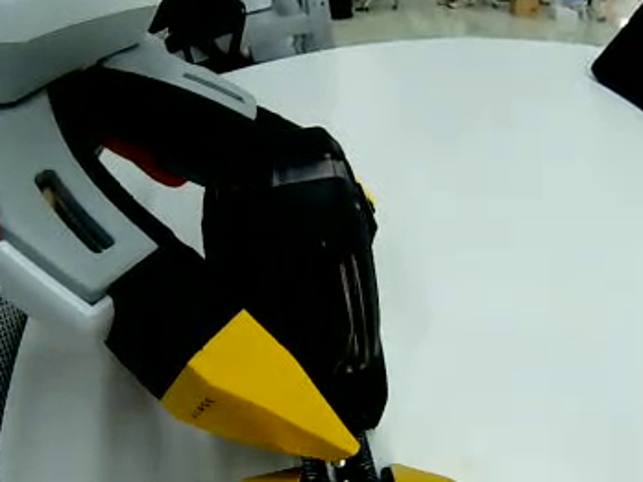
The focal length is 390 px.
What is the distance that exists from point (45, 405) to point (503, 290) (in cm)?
24.3

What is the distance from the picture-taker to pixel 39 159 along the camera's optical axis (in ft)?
0.288

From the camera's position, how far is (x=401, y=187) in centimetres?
23.6

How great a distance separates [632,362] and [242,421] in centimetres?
16.0

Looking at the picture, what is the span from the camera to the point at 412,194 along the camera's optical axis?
9.02 inches

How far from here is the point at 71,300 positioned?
7.7 centimetres

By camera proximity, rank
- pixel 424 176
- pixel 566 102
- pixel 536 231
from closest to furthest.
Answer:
pixel 536 231 → pixel 424 176 → pixel 566 102

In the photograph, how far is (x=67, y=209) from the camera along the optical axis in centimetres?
8.9

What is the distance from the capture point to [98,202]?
9.5 cm

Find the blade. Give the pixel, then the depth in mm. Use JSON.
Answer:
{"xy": [346, 477], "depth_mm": 101}

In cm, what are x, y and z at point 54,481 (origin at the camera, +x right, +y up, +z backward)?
(-12.8, -10.8, -12.6)

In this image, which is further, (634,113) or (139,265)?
(634,113)

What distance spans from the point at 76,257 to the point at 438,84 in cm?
35.4

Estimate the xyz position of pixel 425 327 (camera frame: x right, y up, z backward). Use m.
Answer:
(0.045, -0.038, -0.164)

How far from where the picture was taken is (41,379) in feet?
0.557

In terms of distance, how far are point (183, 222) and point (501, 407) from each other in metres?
0.221

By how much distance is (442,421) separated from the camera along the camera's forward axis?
0.131m

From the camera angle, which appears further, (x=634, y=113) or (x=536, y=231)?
(x=634, y=113)
